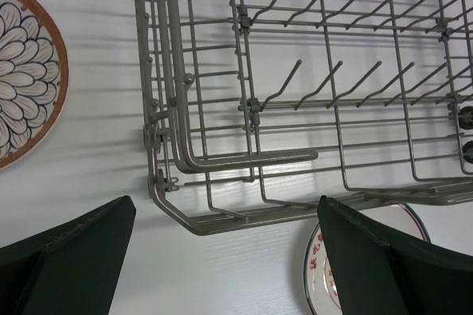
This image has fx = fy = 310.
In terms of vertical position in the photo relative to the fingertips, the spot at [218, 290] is further down.
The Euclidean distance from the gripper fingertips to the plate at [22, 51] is 0.300m.
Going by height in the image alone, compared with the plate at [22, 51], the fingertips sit lower.
